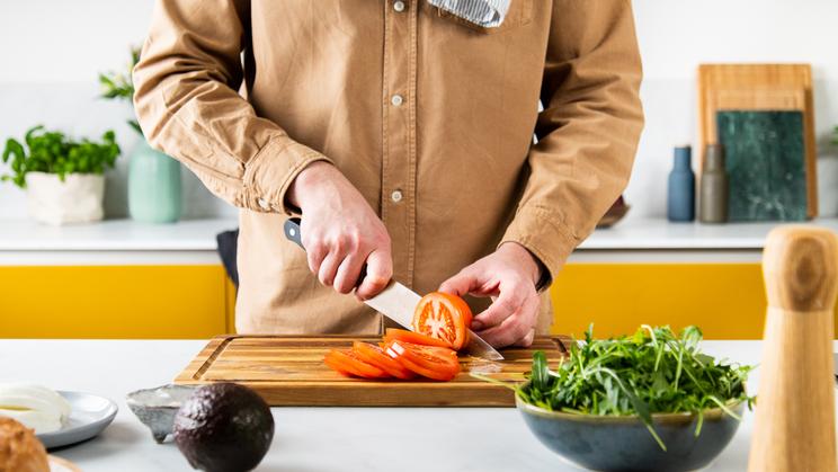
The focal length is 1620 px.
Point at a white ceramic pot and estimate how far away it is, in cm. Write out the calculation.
Location: (64, 197)
Edges: (26, 196), (103, 198)
Size in the image = √((103 - 26)² + (198 - 196)²) = 77 px
Real size ≈ 15.5 cm
Distance from the camera = focal length × real size / size in the image = 1620 × 15.5 / 77 = 326.1 cm
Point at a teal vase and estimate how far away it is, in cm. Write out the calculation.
Location: (153, 186)
Edges: (144, 140), (160, 222)
Size in the image = √((160 - 144)² + (222 - 140)²) = 84 px
Real size ≈ 17.0 cm
Distance from the camera = focal length × real size / size in the image = 1620 × 17.0 / 84 = 327.9 cm
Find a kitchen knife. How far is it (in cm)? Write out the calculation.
Location: (401, 303)
Edges: (284, 231), (502, 359)
Size in the image = √((502 - 284)² + (359 - 231)²) = 253 px
Real size ≈ 31.2 cm
Distance from the camera = focal length × real size / size in the image = 1620 × 31.2 / 253 = 199.8 cm
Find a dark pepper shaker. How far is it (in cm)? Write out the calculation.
Location: (713, 187)
Edges: (712, 222), (714, 144)
Size in the image = √((714 - 712)² + (222 - 144)²) = 78 px
Real size ≈ 15.7 cm
Distance from the camera = focal length × real size / size in the image = 1620 × 15.7 / 78 = 326.1 cm
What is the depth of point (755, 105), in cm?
335.6
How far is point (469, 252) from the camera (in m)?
2.18
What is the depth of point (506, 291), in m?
1.98
